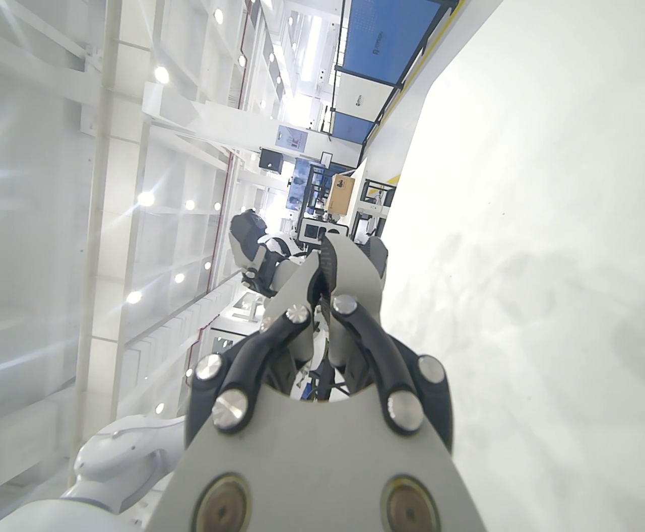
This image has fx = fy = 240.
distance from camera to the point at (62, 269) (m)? approximately 2.773 meters
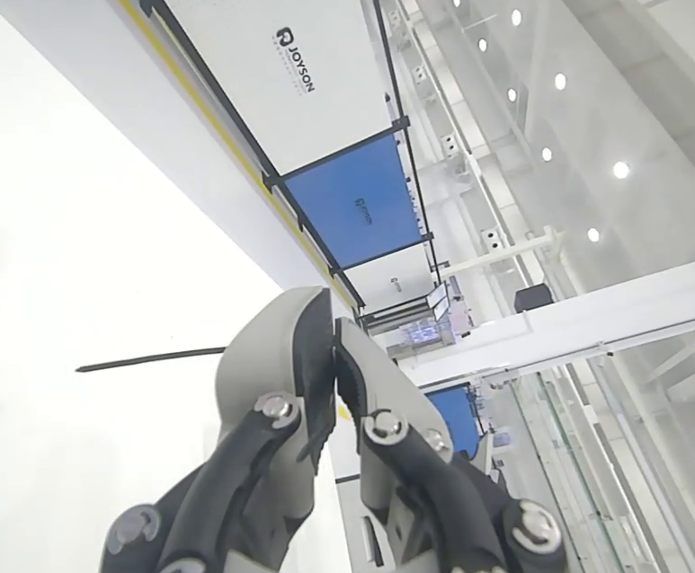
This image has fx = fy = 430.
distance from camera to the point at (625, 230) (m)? approximately 4.079 meters
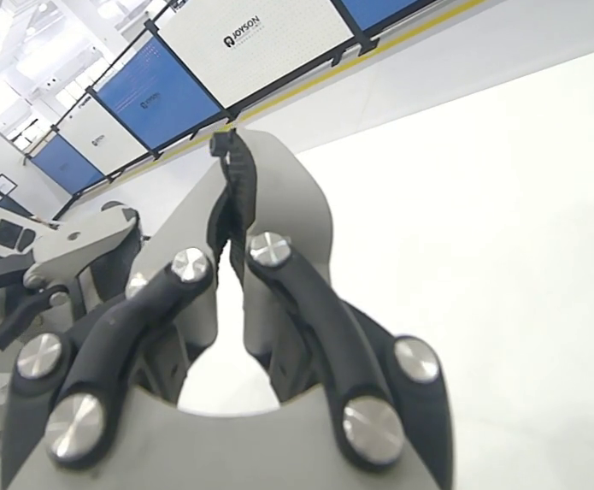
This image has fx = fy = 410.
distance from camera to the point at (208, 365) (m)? approximately 0.489 meters
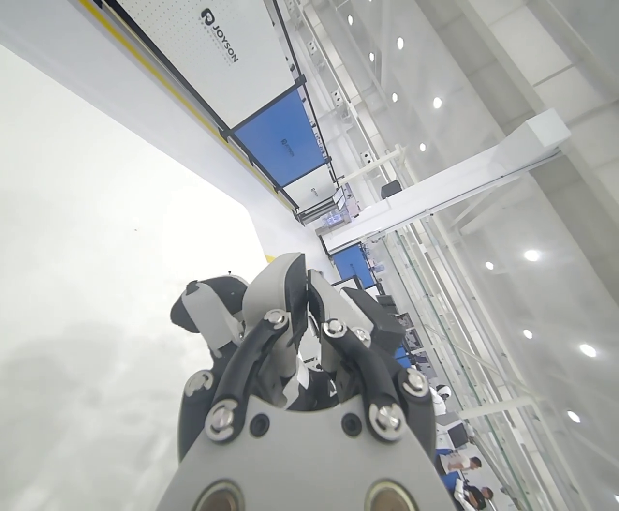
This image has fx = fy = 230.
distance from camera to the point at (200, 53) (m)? approximately 1.496 meters
